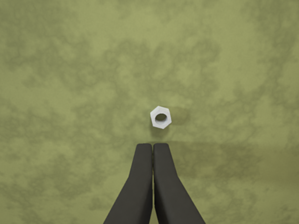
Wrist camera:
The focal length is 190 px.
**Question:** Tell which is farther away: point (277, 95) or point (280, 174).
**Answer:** Point (280, 174) is more distant.

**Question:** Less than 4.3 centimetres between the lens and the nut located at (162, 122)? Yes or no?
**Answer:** No.

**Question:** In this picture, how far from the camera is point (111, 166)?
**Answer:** Approximately 11.3 centimetres.

